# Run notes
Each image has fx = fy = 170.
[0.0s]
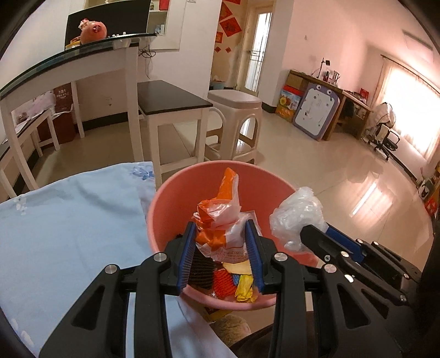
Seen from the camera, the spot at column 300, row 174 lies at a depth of 49.8 in.
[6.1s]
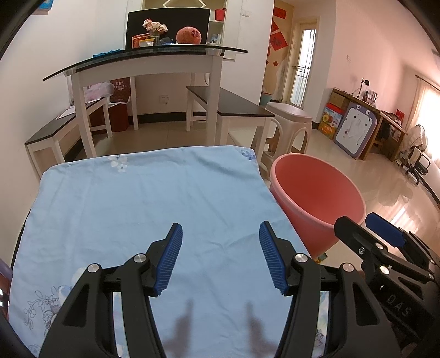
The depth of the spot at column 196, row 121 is 71.3 in.
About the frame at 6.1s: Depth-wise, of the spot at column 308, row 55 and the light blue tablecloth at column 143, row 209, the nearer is the light blue tablecloth at column 143, row 209.
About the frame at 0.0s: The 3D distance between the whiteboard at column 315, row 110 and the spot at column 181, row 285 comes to 91.5 in.
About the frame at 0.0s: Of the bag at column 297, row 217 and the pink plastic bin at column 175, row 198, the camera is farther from the pink plastic bin.
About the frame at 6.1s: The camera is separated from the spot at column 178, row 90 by 63.1 in.
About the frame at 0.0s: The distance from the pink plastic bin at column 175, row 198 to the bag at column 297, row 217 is 6.5 in.
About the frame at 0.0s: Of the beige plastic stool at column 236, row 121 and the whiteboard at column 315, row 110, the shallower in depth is the beige plastic stool.
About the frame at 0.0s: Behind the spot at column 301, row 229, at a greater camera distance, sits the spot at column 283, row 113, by 81.8 in.
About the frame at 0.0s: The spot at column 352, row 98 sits 61.7 in from the camera.
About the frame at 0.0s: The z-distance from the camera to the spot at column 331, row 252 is 3.8 in.
